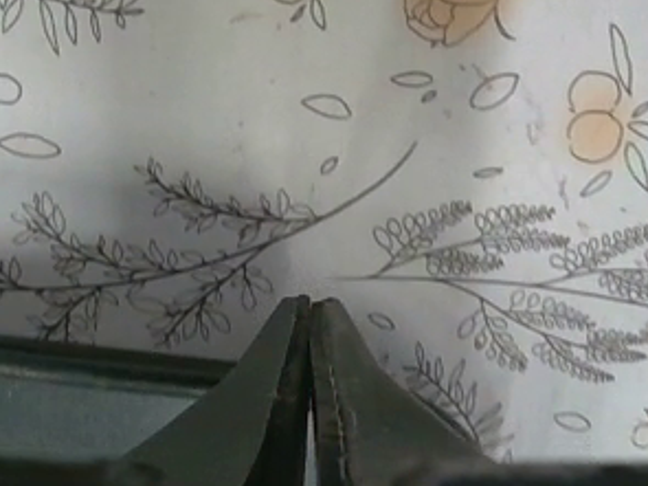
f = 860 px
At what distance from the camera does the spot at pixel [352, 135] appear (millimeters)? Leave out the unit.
160
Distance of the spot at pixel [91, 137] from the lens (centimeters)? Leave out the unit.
15.8
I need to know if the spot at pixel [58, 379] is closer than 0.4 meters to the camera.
yes
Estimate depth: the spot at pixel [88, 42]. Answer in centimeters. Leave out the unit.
15.2
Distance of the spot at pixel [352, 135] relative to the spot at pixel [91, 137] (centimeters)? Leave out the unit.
4.8
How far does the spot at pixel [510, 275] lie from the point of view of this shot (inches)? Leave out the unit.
6.7
